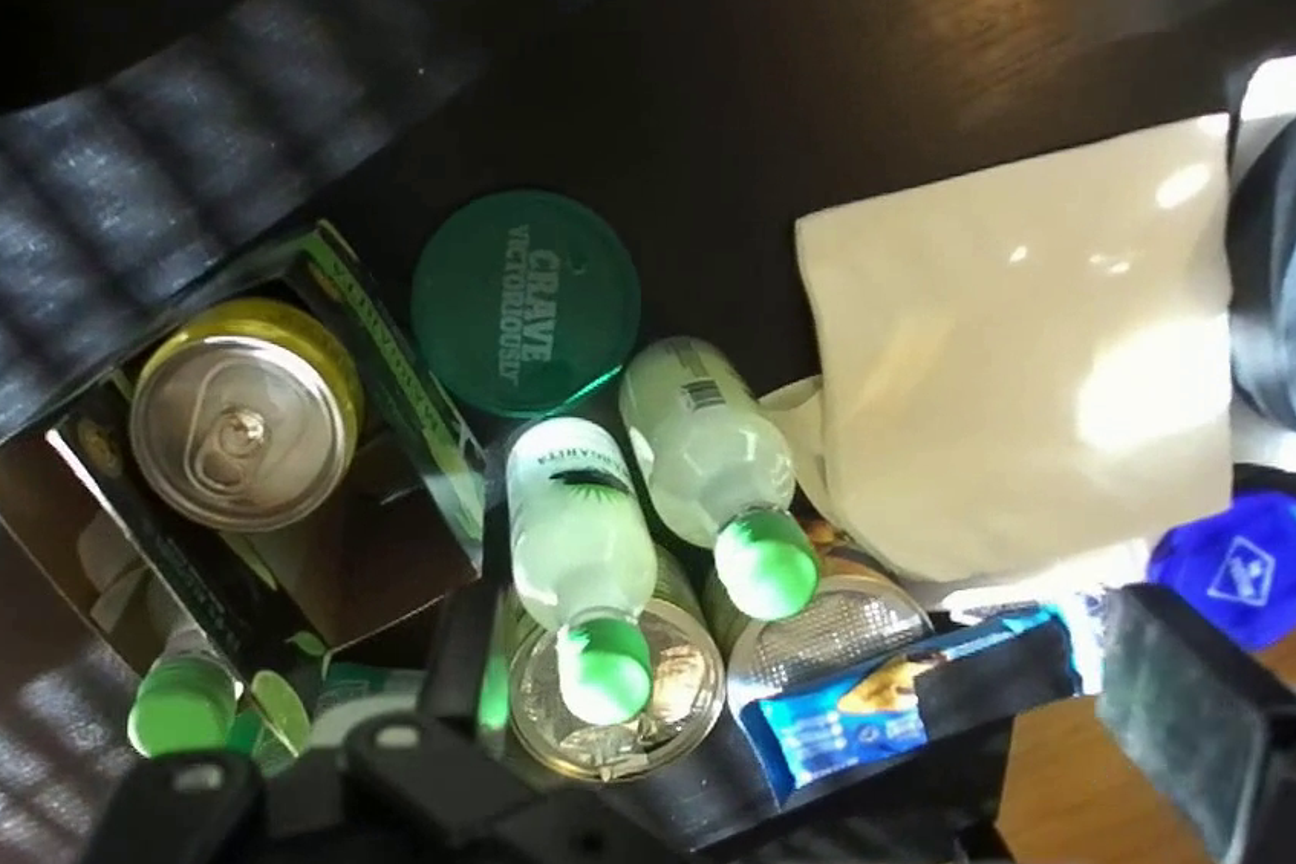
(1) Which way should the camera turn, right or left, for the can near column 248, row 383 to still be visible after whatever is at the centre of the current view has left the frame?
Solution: Left
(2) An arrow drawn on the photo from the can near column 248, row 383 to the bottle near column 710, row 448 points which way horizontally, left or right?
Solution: Right
